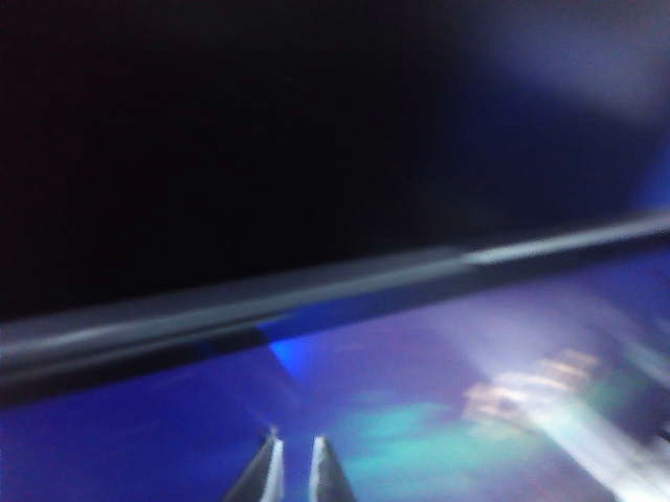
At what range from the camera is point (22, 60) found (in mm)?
127

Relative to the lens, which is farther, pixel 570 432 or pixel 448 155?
pixel 570 432

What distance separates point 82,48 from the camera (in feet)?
0.44

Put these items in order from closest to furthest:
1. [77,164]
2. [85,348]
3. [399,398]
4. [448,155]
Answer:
[77,164], [85,348], [448,155], [399,398]

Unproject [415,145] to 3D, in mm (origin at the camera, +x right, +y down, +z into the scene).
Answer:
(34, -51, 229)

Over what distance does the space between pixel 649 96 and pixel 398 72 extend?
23.4cm

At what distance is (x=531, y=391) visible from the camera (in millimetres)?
381

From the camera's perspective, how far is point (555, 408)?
0.38 metres

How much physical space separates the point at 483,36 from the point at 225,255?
149mm

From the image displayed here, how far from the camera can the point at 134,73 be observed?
0.472 ft

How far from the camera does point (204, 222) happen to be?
189 millimetres

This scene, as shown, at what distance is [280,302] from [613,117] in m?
0.26

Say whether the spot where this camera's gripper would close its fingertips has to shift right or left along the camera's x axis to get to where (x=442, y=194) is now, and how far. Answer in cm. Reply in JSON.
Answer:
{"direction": "right", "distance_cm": 6.4}

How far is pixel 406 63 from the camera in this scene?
0.646 ft

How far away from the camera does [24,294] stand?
16.6 cm

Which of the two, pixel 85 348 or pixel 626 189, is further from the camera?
pixel 626 189

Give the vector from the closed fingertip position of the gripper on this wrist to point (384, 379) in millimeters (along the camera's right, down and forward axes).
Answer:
(39, 55, 252)

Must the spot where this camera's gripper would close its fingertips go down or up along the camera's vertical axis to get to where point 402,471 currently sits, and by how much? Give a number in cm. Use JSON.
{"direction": "down", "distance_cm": 10.3}

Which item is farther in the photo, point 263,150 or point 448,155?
point 448,155

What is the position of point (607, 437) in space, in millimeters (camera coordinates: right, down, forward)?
(208, 147, 377)

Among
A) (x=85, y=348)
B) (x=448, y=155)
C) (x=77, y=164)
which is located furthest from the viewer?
(x=448, y=155)

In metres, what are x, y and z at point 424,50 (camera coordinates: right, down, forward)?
(0.033, -0.084, 0.198)

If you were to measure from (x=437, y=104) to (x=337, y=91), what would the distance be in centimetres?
5.7

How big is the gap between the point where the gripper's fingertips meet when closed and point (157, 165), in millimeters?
112

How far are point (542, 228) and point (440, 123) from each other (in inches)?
6.70

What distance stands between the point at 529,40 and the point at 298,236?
0.15m

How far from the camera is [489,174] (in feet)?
0.91
